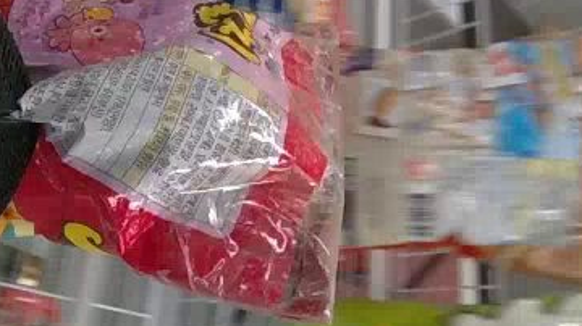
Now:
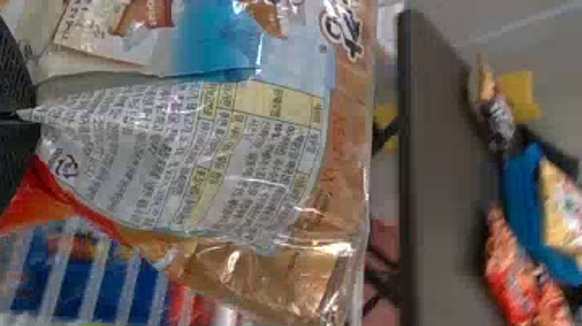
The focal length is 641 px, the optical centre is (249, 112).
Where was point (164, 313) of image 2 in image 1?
hidden
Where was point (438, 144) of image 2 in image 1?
hidden
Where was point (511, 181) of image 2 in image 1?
hidden
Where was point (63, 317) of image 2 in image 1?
hidden
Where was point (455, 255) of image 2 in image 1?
hidden
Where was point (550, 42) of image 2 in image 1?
out of view
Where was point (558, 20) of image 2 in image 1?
out of view
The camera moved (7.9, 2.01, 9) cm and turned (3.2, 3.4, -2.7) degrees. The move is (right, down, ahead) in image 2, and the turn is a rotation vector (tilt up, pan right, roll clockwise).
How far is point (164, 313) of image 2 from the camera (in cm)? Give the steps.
Same point in image 1: hidden, so can't triangulate
Estimated depth: about 39.2 cm
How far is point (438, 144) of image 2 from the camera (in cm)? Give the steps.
Same point in image 1: hidden, so can't triangulate
Estimated depth: about 119.1 cm
